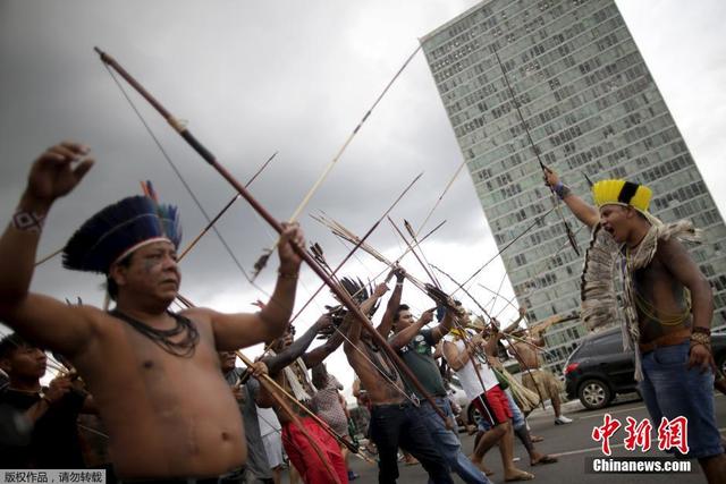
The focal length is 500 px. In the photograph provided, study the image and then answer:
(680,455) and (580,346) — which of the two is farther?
(580,346)

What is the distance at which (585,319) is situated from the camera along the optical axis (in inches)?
146

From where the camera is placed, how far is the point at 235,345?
2.39 m

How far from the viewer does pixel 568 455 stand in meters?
6.25

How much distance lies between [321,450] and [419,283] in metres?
2.33

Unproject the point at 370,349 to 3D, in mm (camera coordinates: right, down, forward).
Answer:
(73, 1074, 4945)

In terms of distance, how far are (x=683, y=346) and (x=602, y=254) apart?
0.82 meters

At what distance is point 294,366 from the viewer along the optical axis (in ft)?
17.4

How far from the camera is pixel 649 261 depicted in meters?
3.07

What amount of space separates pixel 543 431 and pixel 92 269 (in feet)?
30.0

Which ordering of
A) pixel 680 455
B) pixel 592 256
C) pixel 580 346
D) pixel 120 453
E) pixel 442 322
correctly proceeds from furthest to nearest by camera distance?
pixel 580 346, pixel 442 322, pixel 592 256, pixel 680 455, pixel 120 453

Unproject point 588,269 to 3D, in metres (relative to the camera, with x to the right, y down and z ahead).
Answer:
(1.68, 0.20, 3.70)

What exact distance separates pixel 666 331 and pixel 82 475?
12.7 feet

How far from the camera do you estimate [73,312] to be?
1761 mm

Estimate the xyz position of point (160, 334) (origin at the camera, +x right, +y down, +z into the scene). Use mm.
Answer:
(-826, 380, 2025)

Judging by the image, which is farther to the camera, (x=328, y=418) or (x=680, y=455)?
(x=328, y=418)

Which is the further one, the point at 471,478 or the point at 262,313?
the point at 471,478

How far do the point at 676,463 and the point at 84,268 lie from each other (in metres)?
4.78

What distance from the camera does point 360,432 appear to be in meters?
17.1

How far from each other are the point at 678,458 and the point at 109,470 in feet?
13.2

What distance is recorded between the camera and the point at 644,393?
3240 mm

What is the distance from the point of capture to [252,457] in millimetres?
4422

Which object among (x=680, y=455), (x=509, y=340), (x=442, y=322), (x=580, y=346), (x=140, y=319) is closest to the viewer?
(x=140, y=319)
